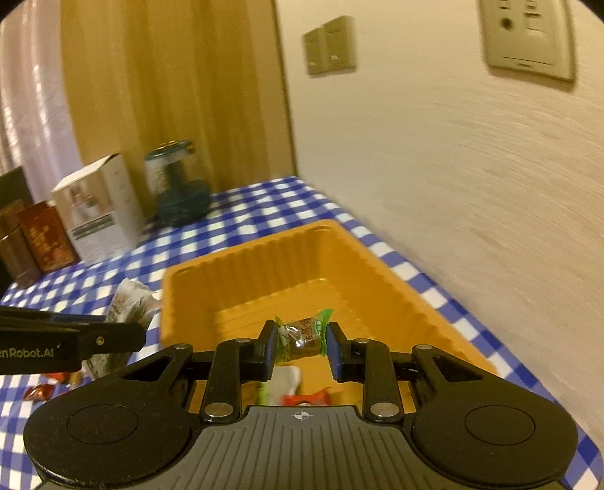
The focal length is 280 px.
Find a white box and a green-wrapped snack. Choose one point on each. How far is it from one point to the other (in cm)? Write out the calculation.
White box: pixel (95, 199), depth: about 42.2 cm
Green-wrapped snack: pixel (301, 337), depth: about 13.9 cm
Gap in the image plane: about 41.2 cm
Depth gap = 42.2 - 13.9 = 28.3 cm
Distance = sqrt(gap in the image plane^2 + depth gap^2) = sqrt(41.2^2 + 28.3^2) = 50.0 cm
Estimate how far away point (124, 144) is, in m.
0.51
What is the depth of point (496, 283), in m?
0.23
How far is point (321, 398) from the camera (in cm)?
20.5
